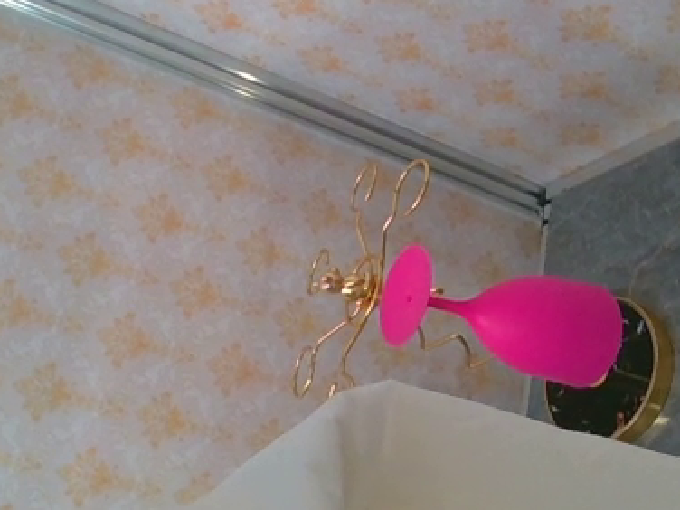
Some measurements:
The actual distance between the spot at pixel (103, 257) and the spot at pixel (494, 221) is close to 51.4 cm.
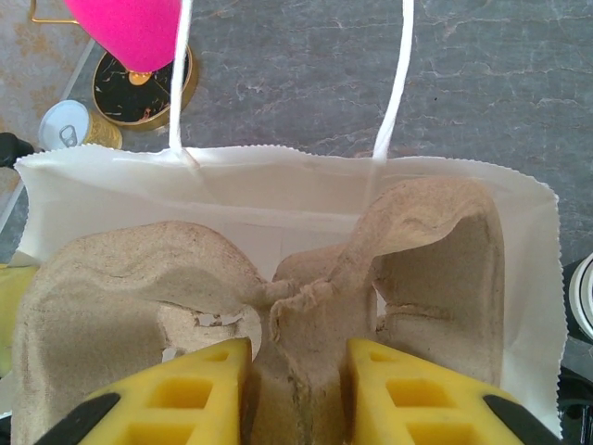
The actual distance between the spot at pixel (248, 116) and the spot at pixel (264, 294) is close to 42.0 cm.
